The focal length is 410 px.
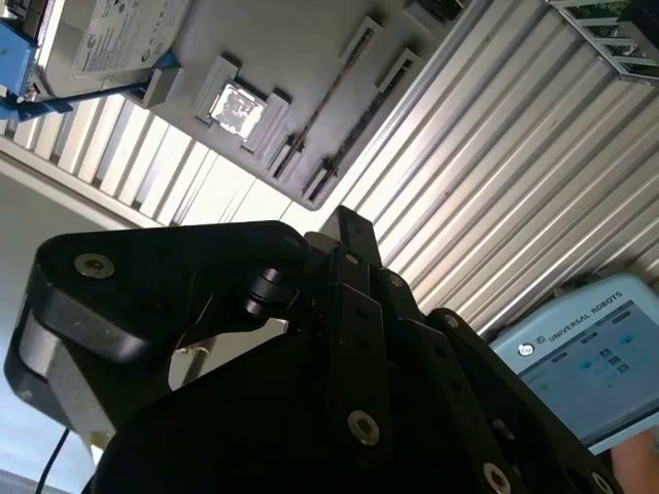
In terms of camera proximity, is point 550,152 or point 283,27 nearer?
point 283,27

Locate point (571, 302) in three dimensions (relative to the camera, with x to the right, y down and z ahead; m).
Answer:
(0.236, 0.054, 0.392)

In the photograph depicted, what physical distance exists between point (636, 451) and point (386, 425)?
0.635 m

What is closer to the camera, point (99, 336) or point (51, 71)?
point (99, 336)

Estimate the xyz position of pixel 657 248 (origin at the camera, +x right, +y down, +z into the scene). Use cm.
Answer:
(32.2, 0.2, 39.4)

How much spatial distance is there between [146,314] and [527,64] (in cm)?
35.1

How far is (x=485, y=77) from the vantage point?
0.327 metres

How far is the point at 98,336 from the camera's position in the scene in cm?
6.7

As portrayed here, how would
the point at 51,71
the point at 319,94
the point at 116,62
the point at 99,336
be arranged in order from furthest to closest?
the point at 319,94, the point at 116,62, the point at 51,71, the point at 99,336

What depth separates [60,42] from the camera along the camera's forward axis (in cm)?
19.2

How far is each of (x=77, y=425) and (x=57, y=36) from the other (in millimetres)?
195

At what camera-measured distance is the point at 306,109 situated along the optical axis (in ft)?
1.091

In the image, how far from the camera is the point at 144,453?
0.176 ft

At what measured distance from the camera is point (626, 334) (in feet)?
1.342

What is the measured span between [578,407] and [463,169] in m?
0.316

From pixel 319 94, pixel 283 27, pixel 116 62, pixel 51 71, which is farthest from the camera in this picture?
pixel 319 94

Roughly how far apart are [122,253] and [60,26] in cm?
16.9

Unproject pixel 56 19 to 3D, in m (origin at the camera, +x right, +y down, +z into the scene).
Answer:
(-0.123, -0.102, 0.181)

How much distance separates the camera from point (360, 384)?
0.072 meters

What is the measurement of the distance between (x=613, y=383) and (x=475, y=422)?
477 millimetres

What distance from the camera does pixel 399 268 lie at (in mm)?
413

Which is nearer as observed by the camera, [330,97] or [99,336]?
[99,336]

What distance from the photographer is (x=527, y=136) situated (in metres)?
0.347
